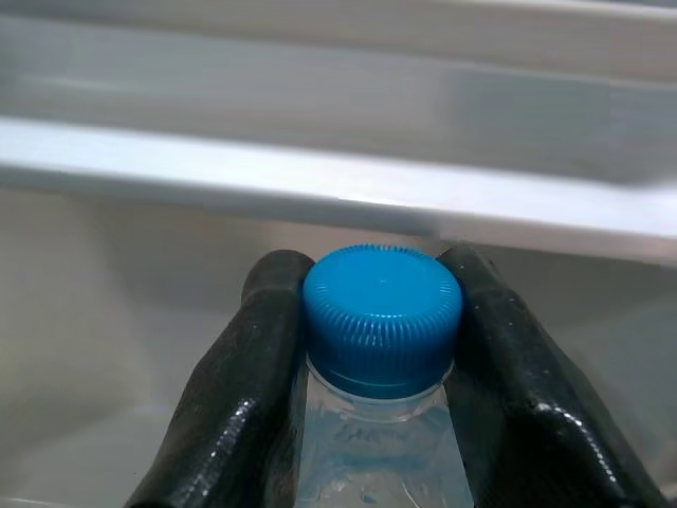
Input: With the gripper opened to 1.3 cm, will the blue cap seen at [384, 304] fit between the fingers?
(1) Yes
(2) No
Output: 2
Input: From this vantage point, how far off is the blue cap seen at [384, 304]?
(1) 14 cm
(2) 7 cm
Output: 2
